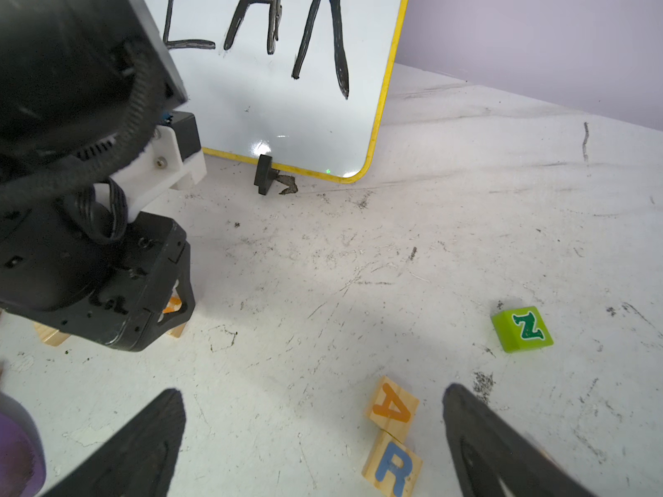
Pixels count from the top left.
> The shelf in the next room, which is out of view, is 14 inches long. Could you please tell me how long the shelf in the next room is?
The shelf in the next room is 14 inches long.
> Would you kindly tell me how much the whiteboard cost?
I'm afraid the photo can't tell me what the whiteboard cost.
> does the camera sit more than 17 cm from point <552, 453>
yes
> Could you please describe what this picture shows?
A robot's gripper is over a scuffed white surface with some letter blocks on it, near a yellow-edged whiteboard and another black robotic device.
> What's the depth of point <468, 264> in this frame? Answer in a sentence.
Along the camera's viewing axis, point <468, 264> is 28.4 cm out.
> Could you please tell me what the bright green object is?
A letter block
